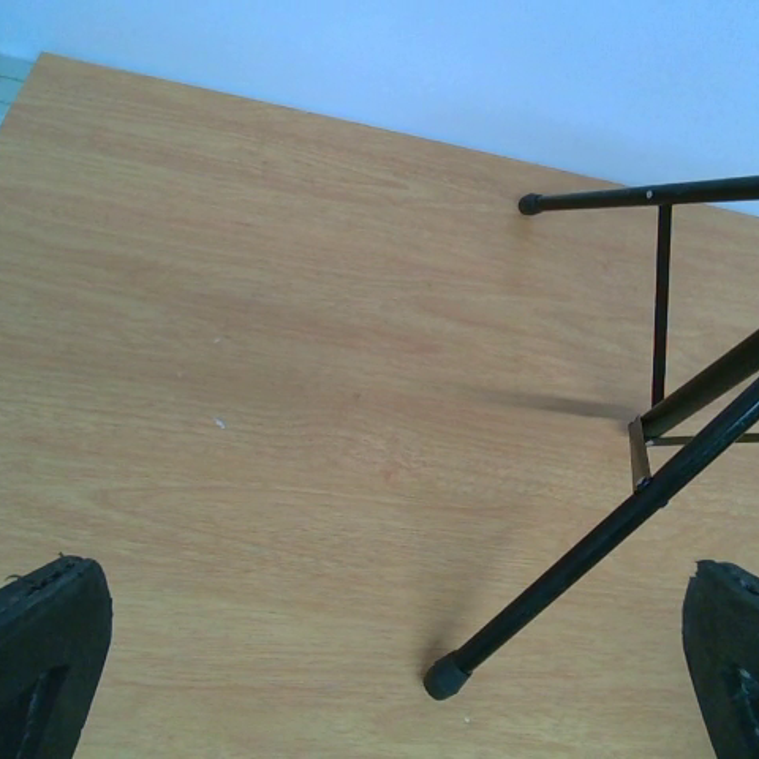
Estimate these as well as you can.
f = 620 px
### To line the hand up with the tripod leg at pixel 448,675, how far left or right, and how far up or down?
right: 0.027 metres, down: 0.213 metres

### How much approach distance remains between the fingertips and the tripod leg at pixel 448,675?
about 0.153 metres

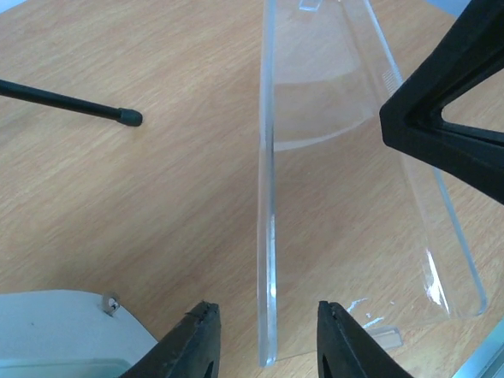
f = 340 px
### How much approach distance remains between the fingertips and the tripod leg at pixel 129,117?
about 0.286 metres

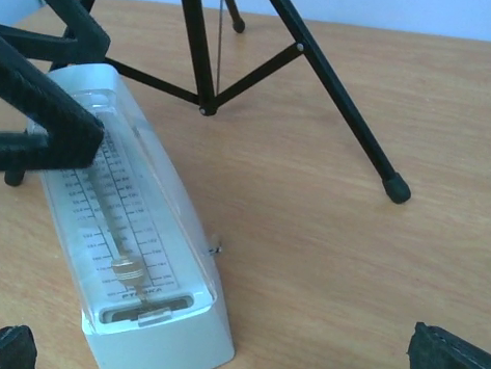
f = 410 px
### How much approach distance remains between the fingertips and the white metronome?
about 0.106 metres

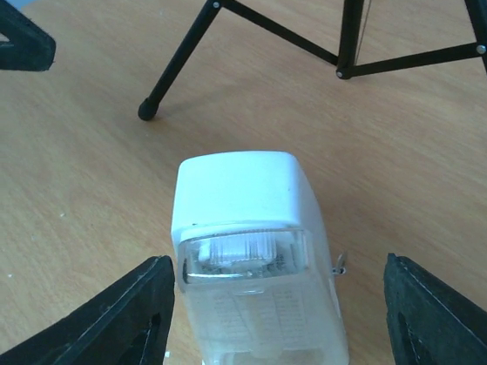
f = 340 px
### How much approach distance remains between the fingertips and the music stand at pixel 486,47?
about 0.169 metres

